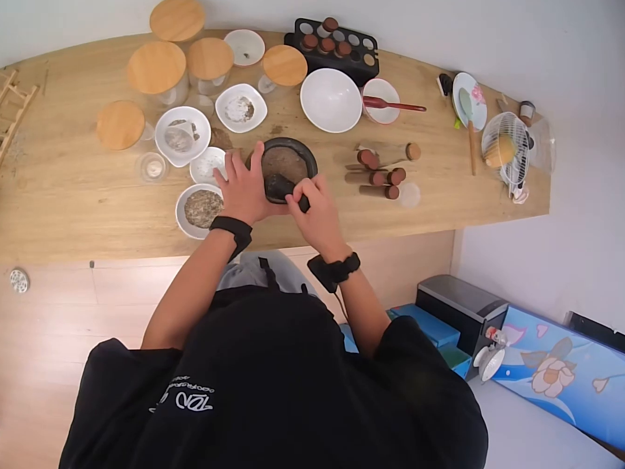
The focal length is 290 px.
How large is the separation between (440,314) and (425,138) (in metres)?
1.32

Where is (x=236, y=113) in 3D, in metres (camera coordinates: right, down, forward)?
(-0.158, -0.262, 0.563)

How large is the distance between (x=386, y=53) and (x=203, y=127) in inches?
21.44

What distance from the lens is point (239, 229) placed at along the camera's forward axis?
42.7cm

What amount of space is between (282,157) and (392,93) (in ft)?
1.09

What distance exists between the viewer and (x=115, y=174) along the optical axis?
48.1 cm

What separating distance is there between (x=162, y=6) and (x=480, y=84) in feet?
3.24

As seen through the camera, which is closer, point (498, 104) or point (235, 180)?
point (235, 180)

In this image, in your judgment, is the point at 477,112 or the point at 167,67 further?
the point at 477,112

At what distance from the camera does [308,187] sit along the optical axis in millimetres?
466

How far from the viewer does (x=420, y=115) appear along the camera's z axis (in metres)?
0.75

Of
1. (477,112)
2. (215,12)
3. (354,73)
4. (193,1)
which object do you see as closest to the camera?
(193,1)

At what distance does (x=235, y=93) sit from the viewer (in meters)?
0.54

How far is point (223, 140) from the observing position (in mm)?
567

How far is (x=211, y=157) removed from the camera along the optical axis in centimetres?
56.2

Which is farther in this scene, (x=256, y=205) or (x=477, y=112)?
(x=477, y=112)

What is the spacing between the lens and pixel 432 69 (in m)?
0.75

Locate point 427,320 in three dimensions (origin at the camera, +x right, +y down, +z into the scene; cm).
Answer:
(73.2, 53.1, 163.2)

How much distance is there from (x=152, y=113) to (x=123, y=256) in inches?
12.81

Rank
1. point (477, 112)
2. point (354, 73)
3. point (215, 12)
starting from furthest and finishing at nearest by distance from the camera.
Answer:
point (477, 112) > point (354, 73) > point (215, 12)

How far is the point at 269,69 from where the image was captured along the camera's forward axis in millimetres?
459

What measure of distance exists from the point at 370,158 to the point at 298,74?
0.720 ft

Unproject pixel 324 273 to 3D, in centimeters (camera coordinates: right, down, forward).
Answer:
(2.2, 7.0, 51.2)
